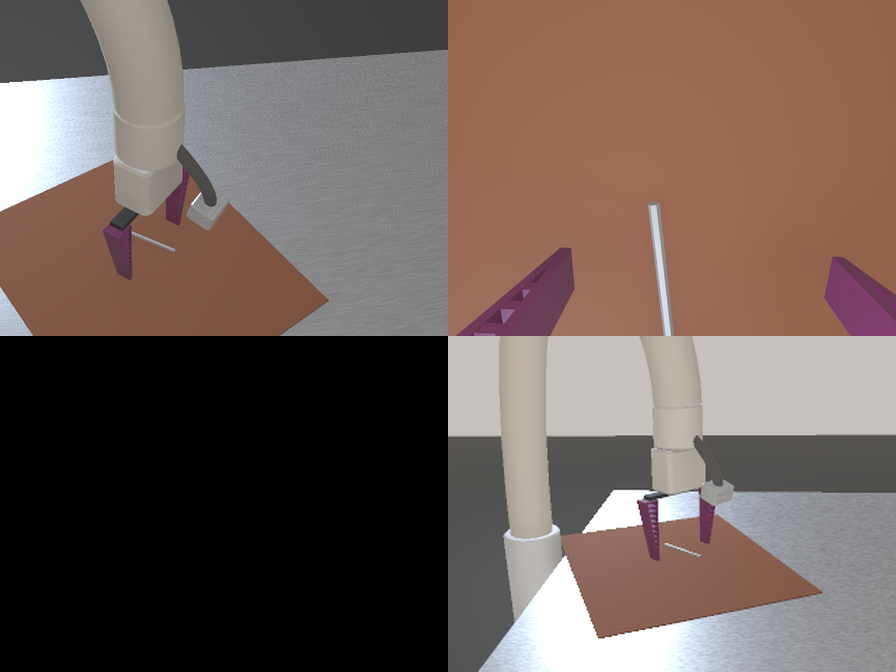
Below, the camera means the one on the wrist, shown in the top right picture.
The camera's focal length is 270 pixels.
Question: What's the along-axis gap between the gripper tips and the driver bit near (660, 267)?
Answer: 0.6 cm

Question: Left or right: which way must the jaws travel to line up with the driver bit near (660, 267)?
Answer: left

